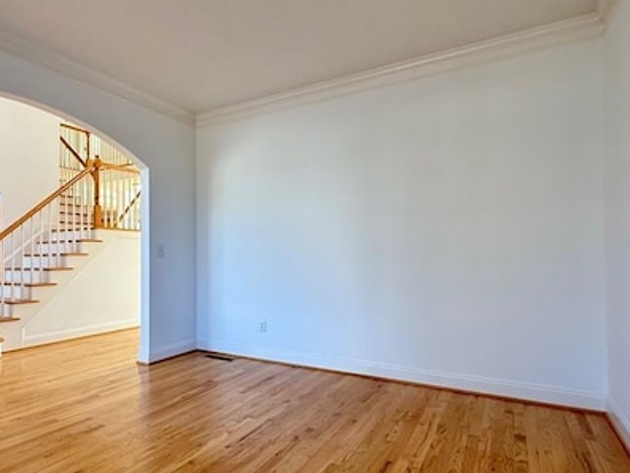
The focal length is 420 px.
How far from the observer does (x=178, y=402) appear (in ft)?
10.1

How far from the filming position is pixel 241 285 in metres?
4.54

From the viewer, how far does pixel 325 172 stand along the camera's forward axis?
4.18 m

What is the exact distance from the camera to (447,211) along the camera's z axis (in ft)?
12.2

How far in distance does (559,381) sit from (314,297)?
78.9 inches

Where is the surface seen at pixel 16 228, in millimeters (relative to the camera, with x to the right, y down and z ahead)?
(-4210, -117, 5327)

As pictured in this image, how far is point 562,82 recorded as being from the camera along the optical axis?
344cm

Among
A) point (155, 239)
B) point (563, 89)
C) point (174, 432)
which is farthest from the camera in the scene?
point (155, 239)

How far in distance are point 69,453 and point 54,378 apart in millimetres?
1682

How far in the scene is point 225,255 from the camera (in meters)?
4.64

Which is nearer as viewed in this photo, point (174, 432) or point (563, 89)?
point (174, 432)

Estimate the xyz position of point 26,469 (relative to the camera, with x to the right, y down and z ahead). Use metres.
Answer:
(-1.53, 1.24, 1.97)

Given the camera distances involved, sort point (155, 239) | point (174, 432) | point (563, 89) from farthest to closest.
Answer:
point (155, 239) → point (563, 89) → point (174, 432)

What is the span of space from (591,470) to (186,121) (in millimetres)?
4468

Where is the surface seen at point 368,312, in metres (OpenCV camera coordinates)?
(0.45, 0.71, 3.96)

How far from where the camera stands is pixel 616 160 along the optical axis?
302 centimetres

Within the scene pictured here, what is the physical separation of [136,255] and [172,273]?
2.43 m

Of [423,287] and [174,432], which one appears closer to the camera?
[174,432]

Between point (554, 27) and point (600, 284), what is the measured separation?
6.05 feet

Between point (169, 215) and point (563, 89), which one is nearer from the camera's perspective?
point (563, 89)

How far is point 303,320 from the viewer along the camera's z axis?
13.9 ft

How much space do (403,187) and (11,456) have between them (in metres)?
3.45

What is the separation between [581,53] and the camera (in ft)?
11.2
